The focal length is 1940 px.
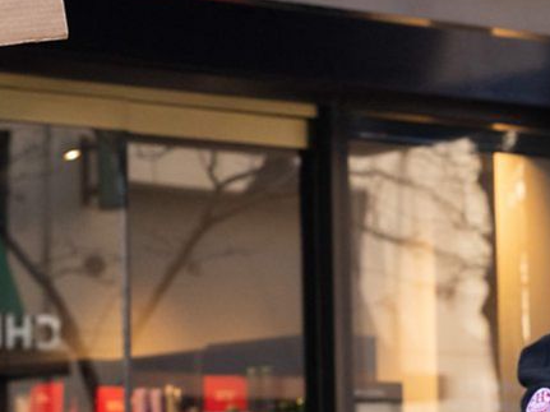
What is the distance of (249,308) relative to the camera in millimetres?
10132

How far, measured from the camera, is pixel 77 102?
9424 mm

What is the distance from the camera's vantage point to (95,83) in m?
9.39

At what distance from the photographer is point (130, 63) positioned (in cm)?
929

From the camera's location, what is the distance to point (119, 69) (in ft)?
30.7

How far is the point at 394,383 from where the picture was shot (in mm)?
10545

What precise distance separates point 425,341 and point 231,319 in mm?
1237

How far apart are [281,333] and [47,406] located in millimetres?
1441

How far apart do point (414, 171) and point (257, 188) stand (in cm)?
97

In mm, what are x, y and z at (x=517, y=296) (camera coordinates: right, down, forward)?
(1369, 511, 11111)

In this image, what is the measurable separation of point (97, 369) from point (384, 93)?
219 centimetres

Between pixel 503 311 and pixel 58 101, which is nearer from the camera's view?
pixel 58 101

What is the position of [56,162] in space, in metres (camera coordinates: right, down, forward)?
(-1.07, -0.21, 9.46)

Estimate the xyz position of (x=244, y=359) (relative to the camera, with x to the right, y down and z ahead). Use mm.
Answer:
(-159, 794, 10098)

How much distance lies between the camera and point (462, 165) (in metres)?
10.8

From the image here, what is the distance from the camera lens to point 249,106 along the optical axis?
10.1 metres

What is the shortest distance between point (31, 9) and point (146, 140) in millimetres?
5955

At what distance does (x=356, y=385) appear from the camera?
10.4 m

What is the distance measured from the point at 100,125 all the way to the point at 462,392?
8.77 ft
